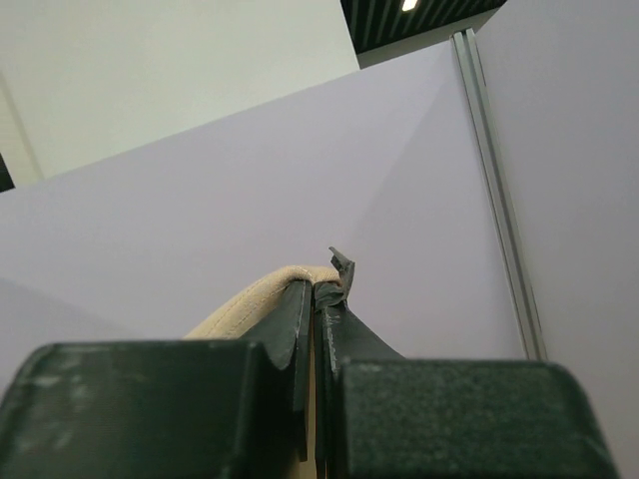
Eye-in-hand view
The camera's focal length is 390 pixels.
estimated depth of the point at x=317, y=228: 76.6 cm.
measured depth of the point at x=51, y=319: 83.5 cm.
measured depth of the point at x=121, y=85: 85.2 cm.
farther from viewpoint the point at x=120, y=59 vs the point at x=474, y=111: The point at x=120, y=59.
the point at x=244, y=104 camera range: 85.1 cm.
